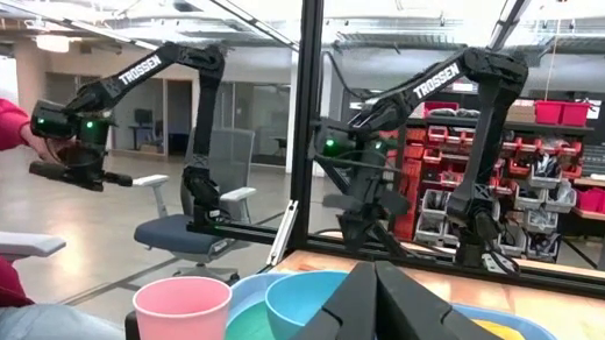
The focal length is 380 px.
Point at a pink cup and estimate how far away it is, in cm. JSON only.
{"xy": [182, 304], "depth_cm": 35.8}
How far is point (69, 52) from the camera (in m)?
4.787
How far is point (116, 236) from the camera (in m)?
3.114
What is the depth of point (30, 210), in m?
3.662
